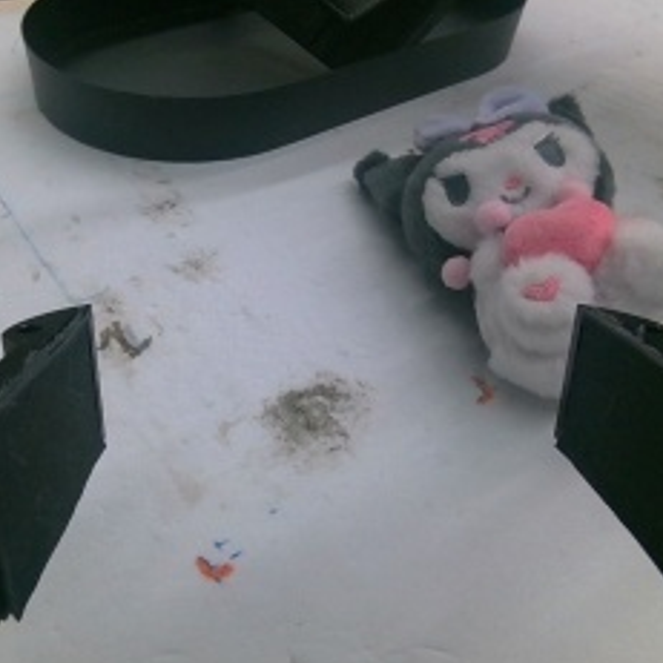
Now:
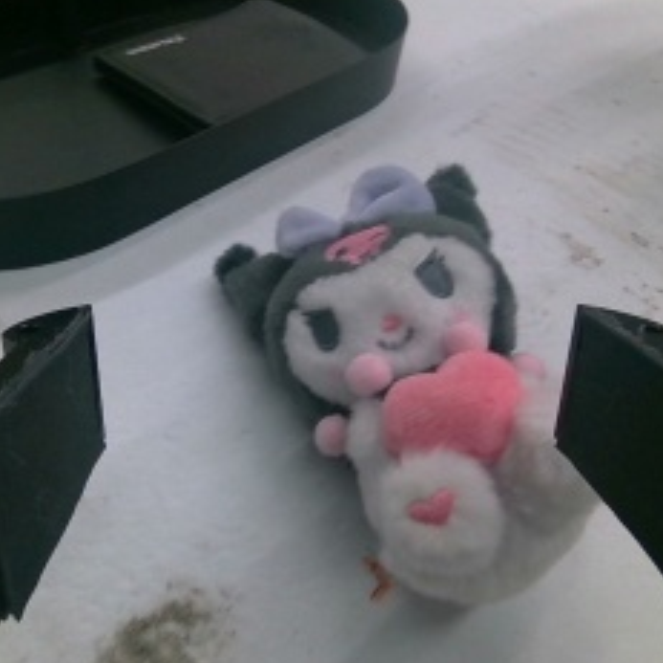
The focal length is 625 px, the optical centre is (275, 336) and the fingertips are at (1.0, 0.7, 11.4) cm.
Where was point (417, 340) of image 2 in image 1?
[533, 195]
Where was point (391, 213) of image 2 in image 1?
[514, 114]
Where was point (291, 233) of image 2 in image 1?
[429, 128]
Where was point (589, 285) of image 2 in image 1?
out of view
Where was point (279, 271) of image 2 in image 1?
[414, 162]
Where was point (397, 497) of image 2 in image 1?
[514, 285]
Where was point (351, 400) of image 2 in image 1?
[476, 239]
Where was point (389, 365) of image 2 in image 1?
[510, 210]
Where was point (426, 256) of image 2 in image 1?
[544, 137]
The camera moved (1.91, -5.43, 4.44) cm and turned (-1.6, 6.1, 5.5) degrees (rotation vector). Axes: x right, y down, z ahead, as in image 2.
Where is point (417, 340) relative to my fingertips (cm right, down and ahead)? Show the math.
In image 1: (533, 195)
Lens distortion: small
Without the rotation = (533, 195) rotated by (1.6, -6.1, -5.5) degrees = (445, 162)
Parallax in y = 162 - 340 = -178 px
Pixels from centre = 162 - 336 = -174 px
Depth = (focal length · move down - pixels from centre · move ahead) / parallax = (625 · (-5.43) - (-174) · 4.44) / (-178) = (-3393.75 - (-772.56)) / (-178) = -2621.19 / (-178) = 14.7 cm
Right of the camera = (x - centre x) · depth / focal length = (417 - 275) · 14.7 / 625 = 3.3 cm
Down from the camera = (y - centre y) · depth / focal length = (340 - 336) · 14.7 / 625 = 0.1 cm
Offset = (right, down, depth) - fingertips = (3.3, 0.1, 14.7) - (1.0, 0.7, 11.4) = (2.3, -0.6, 3.3) cm
Between the fingers? no
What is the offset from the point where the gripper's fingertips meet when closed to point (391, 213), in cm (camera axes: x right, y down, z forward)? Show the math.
In image 1: (514, 114)
Lens distortion: small
Without the rotation = (514, 114) rotated by (1.6, -6.1, -5.5) degrees = (420, 83)
Parallax in y = 83 - 213 = -130 px
Pixels from centre = 83 - 336 = -253 px
Depth = (focal length · move down - pixels from centre · move ahead) / parallax = (625 · (-5.43) - (-253) · 4.44) / (-130) = (-3393.75 - (-1123.32)) / (-130) = -2270.43 / (-130) = 17.5 cm
Right of the camera = (x - centre x) · depth / focal length = (391 - 275) · 17.5 / 625 = 3.2 cm
Down from the camera = (y - centre y) · depth / focal length = (213 - 336) · 17.5 / 625 = -3.4 cm
Offset = (right, down, depth) - fingertips = (3.2, -3.4, 17.5) - (1.0, 0.7, 11.4) = (2.2, -4.1, 6.1) cm
Between the fingers? no
